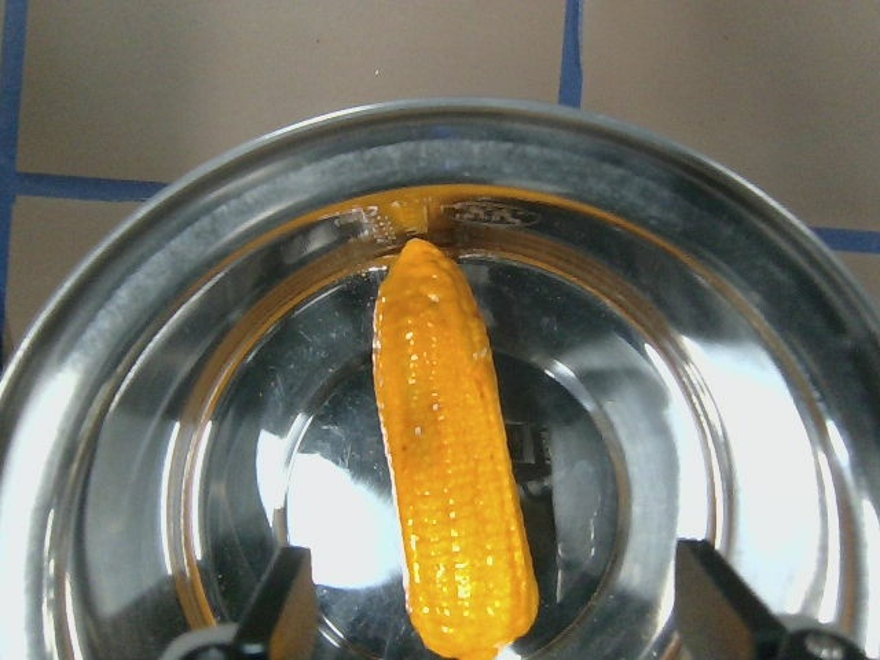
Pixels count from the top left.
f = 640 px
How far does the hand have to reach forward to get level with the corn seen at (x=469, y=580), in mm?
About 40 millimeters.
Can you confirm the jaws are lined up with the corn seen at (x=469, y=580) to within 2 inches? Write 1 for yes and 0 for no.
1
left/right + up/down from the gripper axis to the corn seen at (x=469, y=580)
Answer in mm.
Left: 4 millimeters, down: 25 millimeters.
